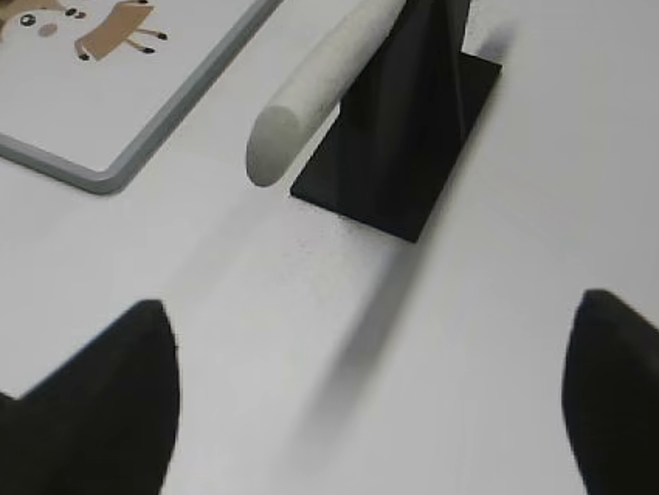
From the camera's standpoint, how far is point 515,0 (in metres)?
0.54

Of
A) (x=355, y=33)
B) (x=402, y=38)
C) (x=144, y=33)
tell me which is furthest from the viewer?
(x=144, y=33)

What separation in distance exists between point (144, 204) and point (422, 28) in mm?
181

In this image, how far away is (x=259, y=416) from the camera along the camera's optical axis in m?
0.36

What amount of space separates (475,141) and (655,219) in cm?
11.4

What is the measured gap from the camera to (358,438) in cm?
36.0

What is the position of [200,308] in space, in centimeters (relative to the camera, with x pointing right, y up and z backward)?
(-6.5, -3.0, -39.6)

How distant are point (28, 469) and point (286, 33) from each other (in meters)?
0.47

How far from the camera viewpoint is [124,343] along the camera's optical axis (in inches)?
3.94

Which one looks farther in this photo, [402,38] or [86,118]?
[86,118]

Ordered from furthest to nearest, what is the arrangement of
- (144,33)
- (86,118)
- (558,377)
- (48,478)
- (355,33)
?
(144,33) > (86,118) > (558,377) > (355,33) > (48,478)

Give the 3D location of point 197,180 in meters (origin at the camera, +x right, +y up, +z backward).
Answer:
(-0.075, 0.038, -0.441)

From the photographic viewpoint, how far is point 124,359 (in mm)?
97

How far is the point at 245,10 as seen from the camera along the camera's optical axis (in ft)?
1.69

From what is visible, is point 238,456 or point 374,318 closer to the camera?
point 238,456

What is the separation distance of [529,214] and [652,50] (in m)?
0.18

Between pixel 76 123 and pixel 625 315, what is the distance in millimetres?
409

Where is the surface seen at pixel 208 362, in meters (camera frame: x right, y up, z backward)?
(-0.058, -0.055, -0.380)

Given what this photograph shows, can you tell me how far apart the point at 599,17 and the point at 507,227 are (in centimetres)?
20.6

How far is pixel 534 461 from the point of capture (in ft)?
1.16

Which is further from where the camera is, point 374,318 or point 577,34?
point 577,34

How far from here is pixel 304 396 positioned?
370 mm

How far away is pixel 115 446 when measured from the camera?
0.09 metres
